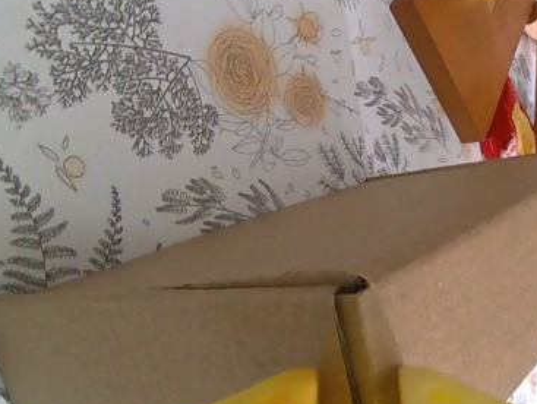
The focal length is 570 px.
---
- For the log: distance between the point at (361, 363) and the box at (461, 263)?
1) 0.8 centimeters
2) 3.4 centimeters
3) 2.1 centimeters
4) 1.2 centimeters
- 2)
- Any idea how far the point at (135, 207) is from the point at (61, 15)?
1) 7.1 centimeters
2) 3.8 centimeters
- 1)
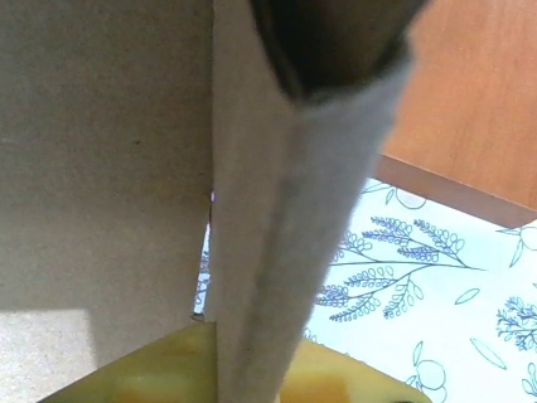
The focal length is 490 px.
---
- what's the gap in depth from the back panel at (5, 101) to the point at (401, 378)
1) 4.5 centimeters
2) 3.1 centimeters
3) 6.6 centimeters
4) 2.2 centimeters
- 3)
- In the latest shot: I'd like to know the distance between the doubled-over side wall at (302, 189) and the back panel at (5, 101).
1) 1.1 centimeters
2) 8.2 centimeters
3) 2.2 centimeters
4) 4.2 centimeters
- 2)
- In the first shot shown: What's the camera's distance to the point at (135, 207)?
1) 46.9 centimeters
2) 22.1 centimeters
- 2)
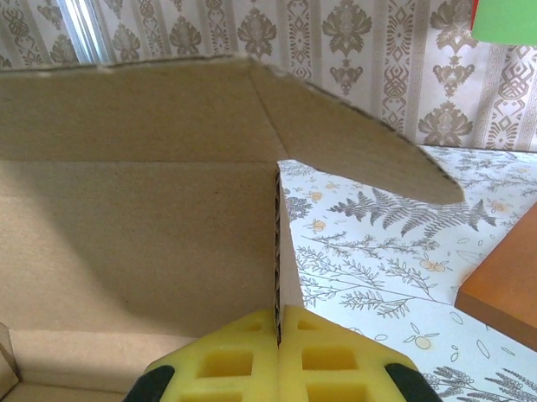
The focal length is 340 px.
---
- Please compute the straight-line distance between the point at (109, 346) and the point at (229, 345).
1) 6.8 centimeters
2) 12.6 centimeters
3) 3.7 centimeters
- 2)
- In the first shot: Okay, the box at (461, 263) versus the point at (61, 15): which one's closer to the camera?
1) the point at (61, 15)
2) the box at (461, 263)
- 2)
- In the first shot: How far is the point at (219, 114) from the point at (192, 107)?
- 1.3 centimeters
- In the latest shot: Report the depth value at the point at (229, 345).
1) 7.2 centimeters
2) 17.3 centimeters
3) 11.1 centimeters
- 1)
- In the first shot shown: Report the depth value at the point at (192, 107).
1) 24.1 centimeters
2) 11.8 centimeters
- 1)
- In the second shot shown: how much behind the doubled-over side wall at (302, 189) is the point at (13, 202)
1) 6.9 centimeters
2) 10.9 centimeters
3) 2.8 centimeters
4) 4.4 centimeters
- 1)
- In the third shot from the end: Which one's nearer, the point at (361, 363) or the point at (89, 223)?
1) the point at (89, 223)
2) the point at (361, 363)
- 2)
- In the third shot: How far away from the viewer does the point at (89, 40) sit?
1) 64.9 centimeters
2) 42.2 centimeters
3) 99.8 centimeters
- 1)
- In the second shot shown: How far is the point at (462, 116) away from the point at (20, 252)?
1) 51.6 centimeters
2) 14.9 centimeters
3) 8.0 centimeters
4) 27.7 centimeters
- 2)
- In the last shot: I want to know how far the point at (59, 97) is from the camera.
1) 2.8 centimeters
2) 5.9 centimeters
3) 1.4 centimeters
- 2)
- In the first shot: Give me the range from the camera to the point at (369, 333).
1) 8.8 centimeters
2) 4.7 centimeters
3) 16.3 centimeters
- 1)
